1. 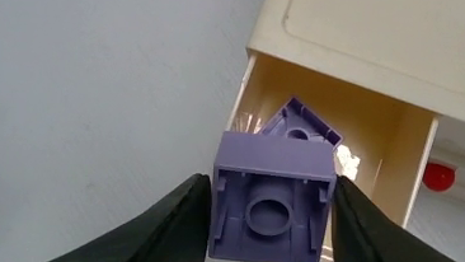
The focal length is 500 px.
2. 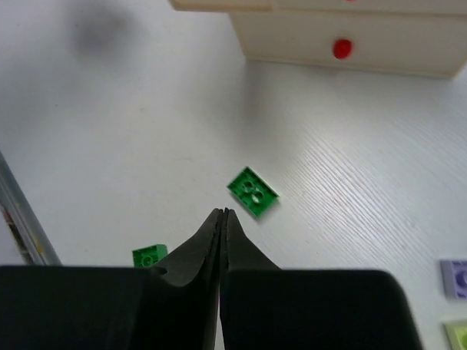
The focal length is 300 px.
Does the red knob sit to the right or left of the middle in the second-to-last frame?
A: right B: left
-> A
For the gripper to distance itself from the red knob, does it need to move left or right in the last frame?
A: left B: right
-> A
